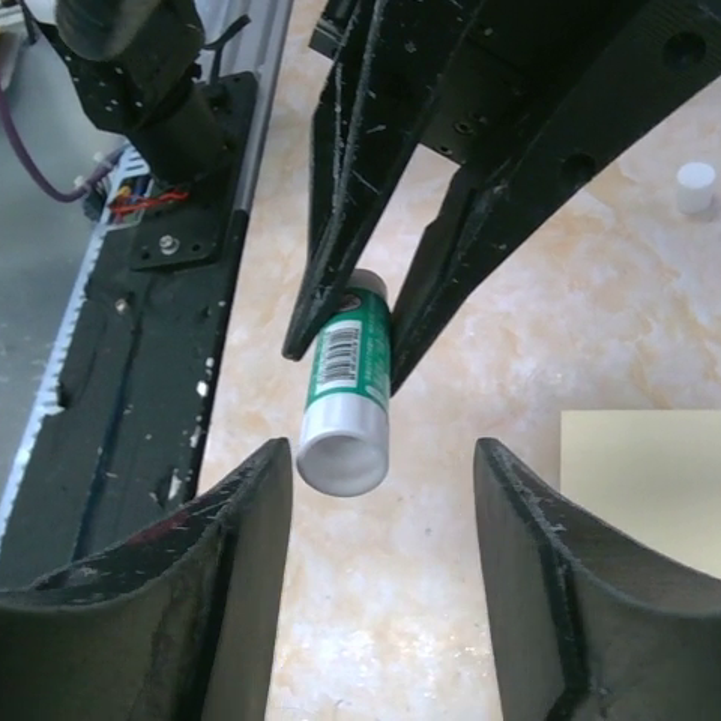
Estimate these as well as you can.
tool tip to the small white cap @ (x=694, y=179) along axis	22.5 centimeters
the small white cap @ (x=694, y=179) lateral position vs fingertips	Right: 16.5 centimeters
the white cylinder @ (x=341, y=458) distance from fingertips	1.8 centimeters
